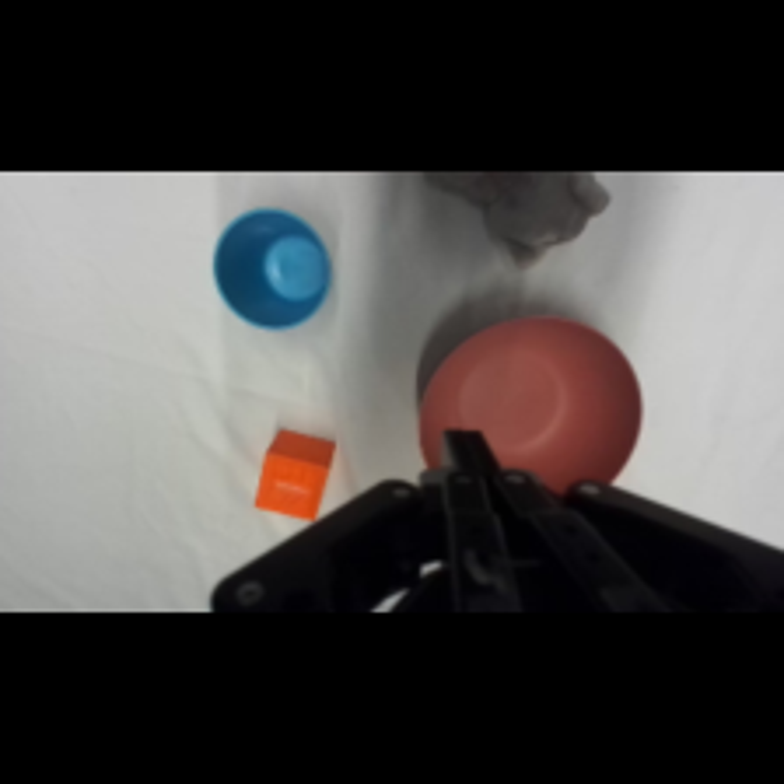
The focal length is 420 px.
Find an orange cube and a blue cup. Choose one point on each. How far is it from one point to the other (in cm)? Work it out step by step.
Orange cube: pixel (295, 474), depth: about 36.1 cm
Blue cup: pixel (274, 267), depth: about 35.7 cm
Difference in the image plane: about 17.6 cm
Depth difference = 36.1 - 35.7 = 0.4 cm
Distance = sqrt(difference in the image plane^2 + depth difference^2) = sqrt(17.6^2 + 0.4^2) = 17.6 cm
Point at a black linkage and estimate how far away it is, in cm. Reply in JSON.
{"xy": [463, 533], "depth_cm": 9.1}
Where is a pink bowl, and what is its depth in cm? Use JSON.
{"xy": [533, 404], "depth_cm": 38.9}
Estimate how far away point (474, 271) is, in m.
0.36
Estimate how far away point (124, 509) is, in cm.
42.9
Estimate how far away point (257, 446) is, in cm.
40.6
